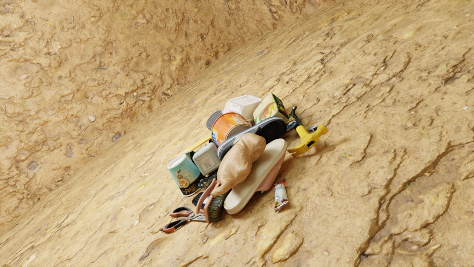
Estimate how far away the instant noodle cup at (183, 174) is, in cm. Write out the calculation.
Opposite edges: (176, 156), (194, 193)
Real size ≈ 14.5 cm
Apparent size = √((194 - 176)² + (193 - 156)²) = 41 px
Focal length ≈ 340 px
Distance from the camera = focal length × real size / apparent size = 340 × 14.5 / 41 = 120.2 cm
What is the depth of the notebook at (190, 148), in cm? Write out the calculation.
Opposite edges: (172, 158), (210, 135)
Real size ≈ 17.5 cm
Apparent size = √((210 - 172)² + (158 - 135)²) = 44 px
Distance from the camera = focal length × real size / apparent size = 340 × 17.5 / 44 = 135.2 cm
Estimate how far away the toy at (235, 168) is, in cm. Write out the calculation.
Opposite edges: (254, 133), (213, 196)
Real size ≈ 21.1 cm
Apparent size = √((254 - 213)² + (196 - 133)²) = 75 px
Distance from the camera = focal length × real size / apparent size = 340 × 21.1 / 75 = 95.7 cm
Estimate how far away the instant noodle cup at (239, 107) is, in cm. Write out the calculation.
Opposite edges: (222, 112), (261, 99)
Real size ≈ 17.7 cm
Apparent size = √((261 - 222)² + (112 - 99)²) = 41 px
Distance from the camera = focal length × real size / apparent size = 340 × 17.7 / 41 = 146.8 cm
